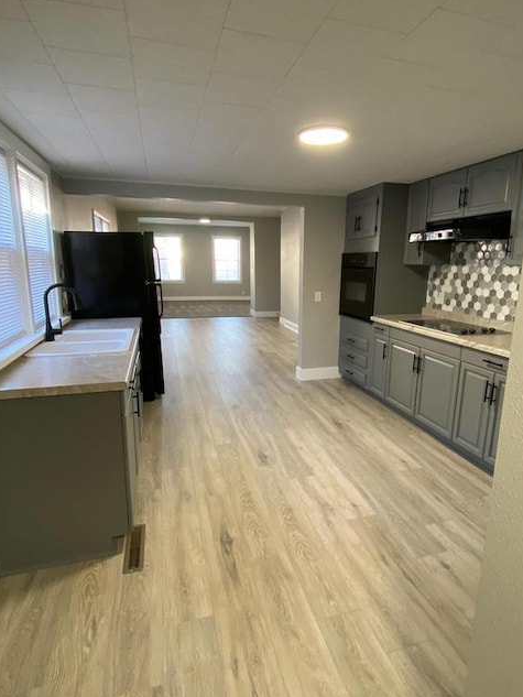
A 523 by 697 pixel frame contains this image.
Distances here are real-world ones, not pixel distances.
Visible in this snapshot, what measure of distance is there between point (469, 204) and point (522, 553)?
311cm

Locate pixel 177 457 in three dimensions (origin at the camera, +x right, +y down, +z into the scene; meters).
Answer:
(-0.66, 0.86, 3.08)

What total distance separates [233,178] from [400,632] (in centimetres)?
377

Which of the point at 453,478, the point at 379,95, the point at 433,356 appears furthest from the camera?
the point at 433,356

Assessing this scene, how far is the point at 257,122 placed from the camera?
2257 mm

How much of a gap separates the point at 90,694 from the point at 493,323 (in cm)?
363

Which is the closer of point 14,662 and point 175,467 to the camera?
point 14,662

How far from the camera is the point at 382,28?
131 centimetres

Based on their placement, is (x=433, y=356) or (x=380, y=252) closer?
(x=433, y=356)

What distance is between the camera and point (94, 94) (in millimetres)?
1949

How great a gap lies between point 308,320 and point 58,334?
286 centimetres

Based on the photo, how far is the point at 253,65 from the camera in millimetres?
1596

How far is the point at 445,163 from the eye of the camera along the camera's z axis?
3.07 meters

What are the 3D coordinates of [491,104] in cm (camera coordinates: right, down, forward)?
(119, -126, 190)

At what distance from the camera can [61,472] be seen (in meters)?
1.95

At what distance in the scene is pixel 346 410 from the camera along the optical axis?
402 cm

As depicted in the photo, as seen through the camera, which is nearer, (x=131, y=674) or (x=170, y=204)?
(x=131, y=674)

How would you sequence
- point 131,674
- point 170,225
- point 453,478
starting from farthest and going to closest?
point 170,225 → point 453,478 → point 131,674

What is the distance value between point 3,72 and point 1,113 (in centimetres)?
63

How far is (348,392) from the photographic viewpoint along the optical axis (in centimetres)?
456

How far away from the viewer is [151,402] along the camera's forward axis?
424 centimetres

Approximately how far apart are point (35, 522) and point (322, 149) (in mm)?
2903

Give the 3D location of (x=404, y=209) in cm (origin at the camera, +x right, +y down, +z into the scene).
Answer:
(152, -147, 396)
